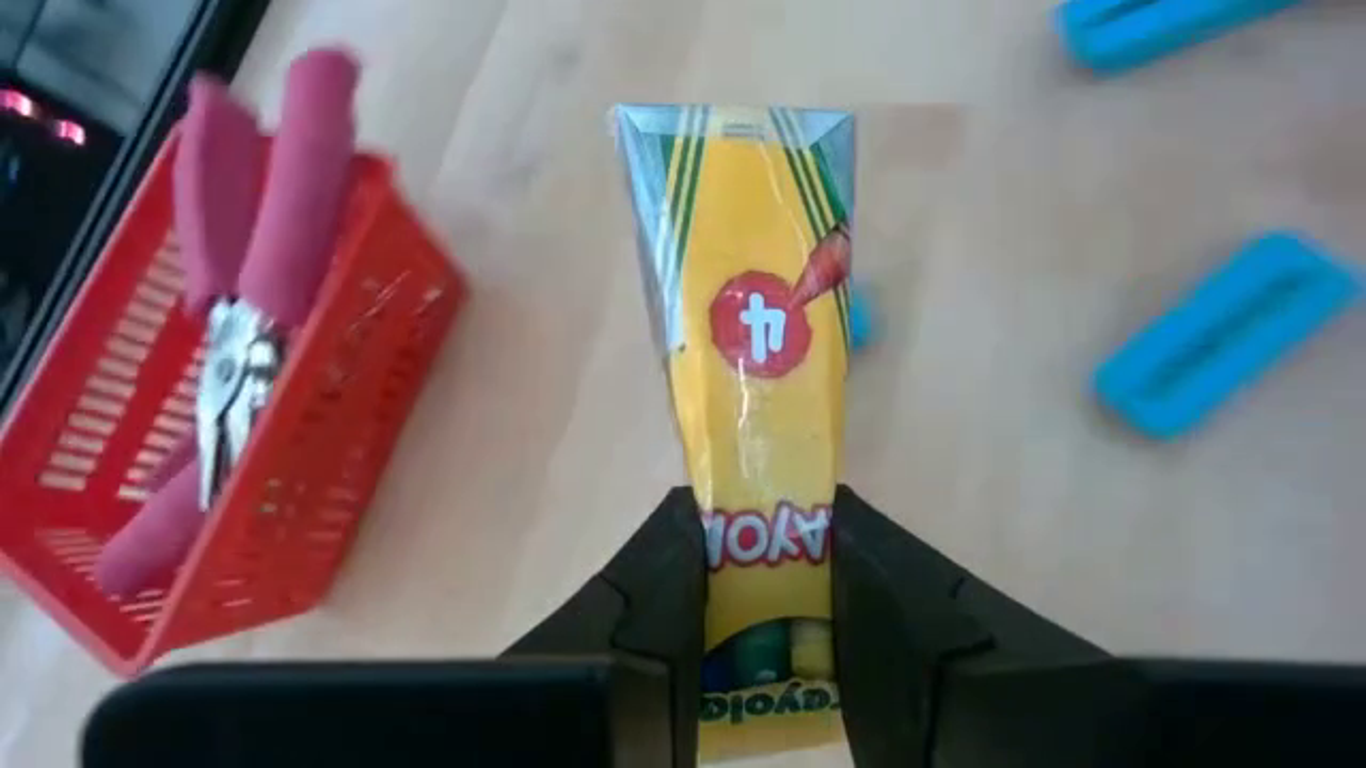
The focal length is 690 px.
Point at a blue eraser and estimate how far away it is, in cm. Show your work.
Position in the image: (1277, 291)
Opposite edges: (1123, 415), (1325, 253)
Apparent size = √((1325 - 1123)² + (415 - 253)²) = 259 px
Physical size ≈ 5.3 cm
Depth = focal length · physical size / apparent size = 690 · 5.3 / 259 = 14.1 cm
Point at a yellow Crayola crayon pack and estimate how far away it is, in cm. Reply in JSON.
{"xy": [737, 169], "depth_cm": 9.5}
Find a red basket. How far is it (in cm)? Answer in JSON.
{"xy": [101, 417], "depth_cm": 23.6}
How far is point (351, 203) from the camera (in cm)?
19.0
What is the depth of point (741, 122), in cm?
9.7
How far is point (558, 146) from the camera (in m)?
0.25
